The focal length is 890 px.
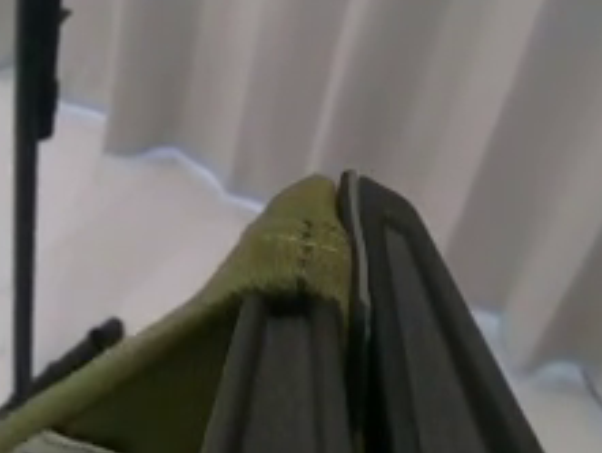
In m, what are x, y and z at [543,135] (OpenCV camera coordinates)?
(0.348, -0.131, 1.288)

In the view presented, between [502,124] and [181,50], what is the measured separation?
577 millimetres

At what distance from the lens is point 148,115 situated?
160.0cm

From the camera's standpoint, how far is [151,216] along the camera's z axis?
1525 mm

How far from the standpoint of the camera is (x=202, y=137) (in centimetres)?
160.1

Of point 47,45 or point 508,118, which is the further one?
point 508,118

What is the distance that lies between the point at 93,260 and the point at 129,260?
57 millimetres

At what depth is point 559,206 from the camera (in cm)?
132.2

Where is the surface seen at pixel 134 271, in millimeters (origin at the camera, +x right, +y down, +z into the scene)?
(-270, 74, 1418)

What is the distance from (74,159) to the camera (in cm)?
159.7

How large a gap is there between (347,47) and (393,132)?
0.519ft

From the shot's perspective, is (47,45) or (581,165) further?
(581,165)

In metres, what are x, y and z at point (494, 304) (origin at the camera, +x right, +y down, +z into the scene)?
(0.317, 0.129, 1.463)

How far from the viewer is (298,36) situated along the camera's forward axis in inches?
54.92

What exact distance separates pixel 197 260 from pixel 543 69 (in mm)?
622

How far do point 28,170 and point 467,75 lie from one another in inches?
26.79

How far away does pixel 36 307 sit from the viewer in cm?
131.5

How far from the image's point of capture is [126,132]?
1609mm

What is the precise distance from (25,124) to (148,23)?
2.209ft

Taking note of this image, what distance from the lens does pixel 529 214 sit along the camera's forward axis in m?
1.36
